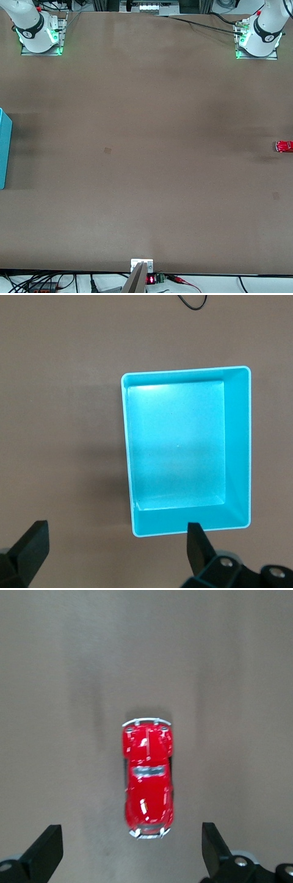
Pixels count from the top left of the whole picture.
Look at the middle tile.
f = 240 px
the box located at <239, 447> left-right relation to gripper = right
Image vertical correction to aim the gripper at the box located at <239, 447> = up
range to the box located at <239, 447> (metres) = 0.49
